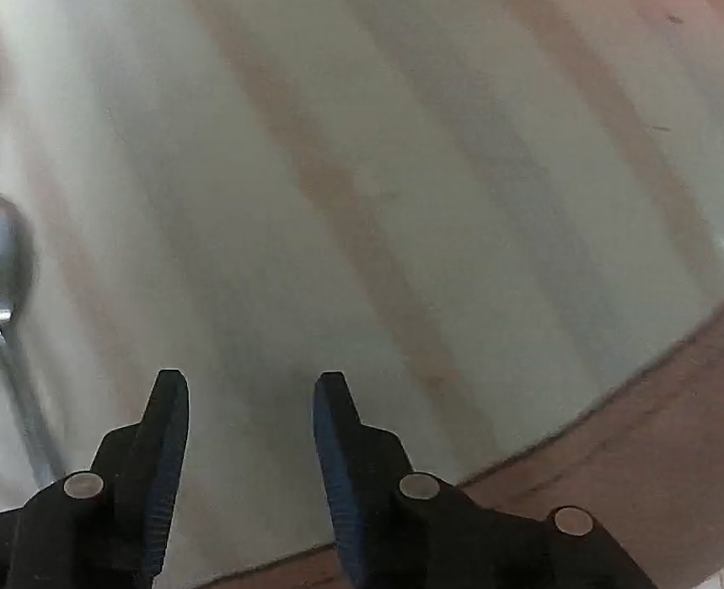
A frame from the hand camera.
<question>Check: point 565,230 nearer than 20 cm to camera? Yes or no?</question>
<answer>Yes</answer>
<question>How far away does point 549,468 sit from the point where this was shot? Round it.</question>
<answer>14 cm</answer>
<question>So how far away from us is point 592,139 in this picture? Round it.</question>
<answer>13 cm</answer>
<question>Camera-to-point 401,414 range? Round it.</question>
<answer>14 cm</answer>
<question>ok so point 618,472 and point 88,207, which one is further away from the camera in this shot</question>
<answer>Point 88,207</answer>
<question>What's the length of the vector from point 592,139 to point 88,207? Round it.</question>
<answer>16 cm</answer>
